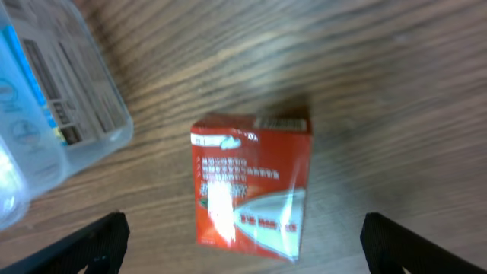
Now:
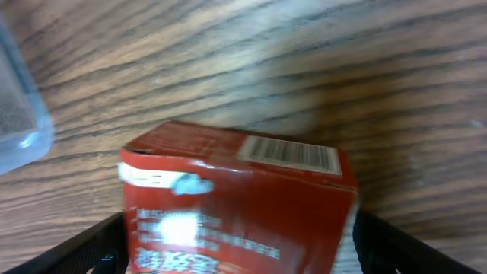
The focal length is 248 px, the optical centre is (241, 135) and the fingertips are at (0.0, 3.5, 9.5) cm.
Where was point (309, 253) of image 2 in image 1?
[294, 172]
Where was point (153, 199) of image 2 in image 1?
[209, 153]
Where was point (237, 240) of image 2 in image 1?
[256, 171]
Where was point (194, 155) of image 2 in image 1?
[230, 126]
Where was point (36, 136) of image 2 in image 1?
[121, 132]
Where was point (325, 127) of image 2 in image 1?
[300, 108]
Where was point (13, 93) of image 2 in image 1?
[115, 104]
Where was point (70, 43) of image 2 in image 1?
[145, 72]
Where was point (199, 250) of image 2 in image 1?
[235, 180]
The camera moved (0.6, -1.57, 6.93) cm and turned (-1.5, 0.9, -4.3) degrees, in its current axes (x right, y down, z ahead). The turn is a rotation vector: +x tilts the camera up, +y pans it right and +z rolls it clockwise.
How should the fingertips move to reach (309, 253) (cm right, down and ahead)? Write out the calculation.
Same point in image 1: (294, 172)
Lens distortion: small
With the camera's turn undone = (294, 172) rotated by (1.5, -0.9, 4.3) degrees = (287, 169)
Shift in y = 169 - 253 = -84 px
Pixels from centre = 169 - 135 = 34 px
Depth = (focal length * move down - pixels from centre * move ahead) / shift = (248 * (-1.57) - 34 * 6.93) / (-84) = (-389.36 - 235.62) / (-84) = -624.98 / (-84) = 7.4 cm
Right of the camera = (x - centre x) * depth / focal length = (309 - 241) * 7.4 / 248 = 2.0 cm
Down from the camera = (y - centre y) * depth / focal length = (253 - 135) * 7.4 / 248 = 3.5 cm
From the fingertips = (right, down, depth) - fingertips = (2.0, 3.5, 7.4) - (0.0, 3.5, 9.5) = (2.0, 0.0, -2.1) cm
If I closed now, would that point be between the fingertips? maybe
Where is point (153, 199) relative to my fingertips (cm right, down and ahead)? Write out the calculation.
Same point in image 1: (209, 153)
Lens distortion: small
With the camera's turn undone = (209, 153) rotated by (1.5, -0.9, 4.3) degrees = (204, 144)
Shift in y = 144 - 199 = -55 px
Pixels from centre = 144 - 135 = 9 px
Depth = (focal length * move down - pixels from centre * move ahead) / shift = (248 * (-1.57) - 9 * 6.93) / (-55) = (-389.36 - 62.37) / (-55) = -451.73 / (-55) = 8.2 cm
Right of the camera = (x - centre x) * depth / focal length = (153 - 241) * 8.2 / 248 = -2.9 cm
Down from the camera = (y - centre y) * depth / focal length = (199 - 135) * 8.2 / 248 = 2.1 cm
From the fingertips = (right, down, depth) - fingertips = (-2.9, 2.1, 8.2) - (0.0, 3.5, 9.5) = (-2.9, -1.4, -1.3) cm
If I closed now, would that point be between the fingertips? maybe
